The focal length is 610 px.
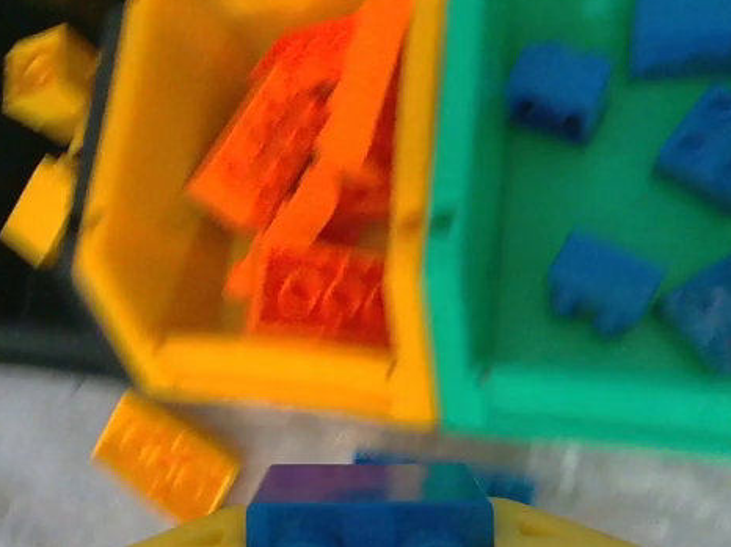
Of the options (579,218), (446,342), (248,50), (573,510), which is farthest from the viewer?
(248,50)

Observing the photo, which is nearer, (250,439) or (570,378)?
(570,378)

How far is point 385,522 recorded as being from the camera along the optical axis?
0.070m

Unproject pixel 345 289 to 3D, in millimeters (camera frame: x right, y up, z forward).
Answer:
(-7, -6, 220)

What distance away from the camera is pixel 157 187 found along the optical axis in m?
0.233

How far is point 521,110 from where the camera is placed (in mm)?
233

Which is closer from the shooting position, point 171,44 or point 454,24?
point 454,24

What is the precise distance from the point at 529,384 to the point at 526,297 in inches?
2.21

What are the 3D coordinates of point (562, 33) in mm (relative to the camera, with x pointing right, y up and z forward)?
(79, 97, 251)

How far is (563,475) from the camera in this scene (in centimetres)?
21.6

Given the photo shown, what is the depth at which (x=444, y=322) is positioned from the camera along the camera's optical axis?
172 millimetres

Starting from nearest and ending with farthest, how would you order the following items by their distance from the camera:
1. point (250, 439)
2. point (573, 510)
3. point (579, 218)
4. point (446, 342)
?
1. point (446, 342)
2. point (573, 510)
3. point (579, 218)
4. point (250, 439)

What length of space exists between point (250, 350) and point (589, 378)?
114 mm

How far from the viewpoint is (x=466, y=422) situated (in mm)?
194

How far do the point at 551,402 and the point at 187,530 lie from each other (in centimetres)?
13.0

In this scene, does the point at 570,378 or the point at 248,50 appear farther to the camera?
the point at 248,50

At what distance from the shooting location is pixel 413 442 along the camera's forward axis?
0.237 m

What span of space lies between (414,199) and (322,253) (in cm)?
5.4

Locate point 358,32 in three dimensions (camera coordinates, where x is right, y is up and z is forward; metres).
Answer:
(-0.002, 0.085, 0.220)

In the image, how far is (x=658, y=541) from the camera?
0.201m

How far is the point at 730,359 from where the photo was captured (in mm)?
187

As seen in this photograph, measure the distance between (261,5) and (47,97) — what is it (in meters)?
0.113

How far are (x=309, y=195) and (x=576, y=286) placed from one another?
0.339 feet
